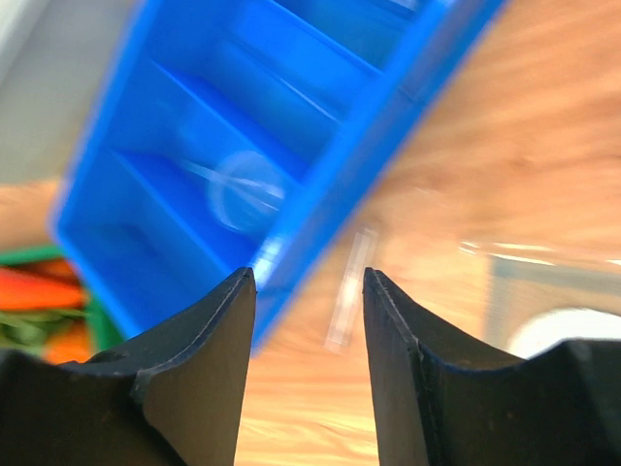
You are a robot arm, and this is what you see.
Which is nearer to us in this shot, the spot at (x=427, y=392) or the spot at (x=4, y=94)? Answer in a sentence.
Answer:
Between the spot at (x=427, y=392) and the spot at (x=4, y=94), the lens is nearest to the spot at (x=427, y=392).
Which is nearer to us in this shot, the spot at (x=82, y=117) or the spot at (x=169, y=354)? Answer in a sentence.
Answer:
Between the spot at (x=82, y=117) and the spot at (x=169, y=354), the lens is nearest to the spot at (x=169, y=354).
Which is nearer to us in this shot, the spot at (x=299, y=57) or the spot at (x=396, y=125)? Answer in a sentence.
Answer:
Between the spot at (x=299, y=57) and the spot at (x=396, y=125), the lens is nearest to the spot at (x=396, y=125).
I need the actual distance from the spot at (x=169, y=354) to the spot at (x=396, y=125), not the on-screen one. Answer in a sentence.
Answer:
The spot at (x=169, y=354) and the spot at (x=396, y=125) are 23.1 cm apart.
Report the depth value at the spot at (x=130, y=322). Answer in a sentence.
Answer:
In this image, the depth of the spot at (x=130, y=322) is roughly 31.5 cm.
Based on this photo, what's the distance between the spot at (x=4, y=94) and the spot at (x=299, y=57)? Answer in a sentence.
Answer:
From the spot at (x=4, y=94) to the spot at (x=299, y=57) it is 23.7 cm.
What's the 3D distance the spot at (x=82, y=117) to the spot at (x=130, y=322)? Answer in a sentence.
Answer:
The distance separating the spot at (x=82, y=117) and the spot at (x=130, y=322) is roughly 22.4 cm.
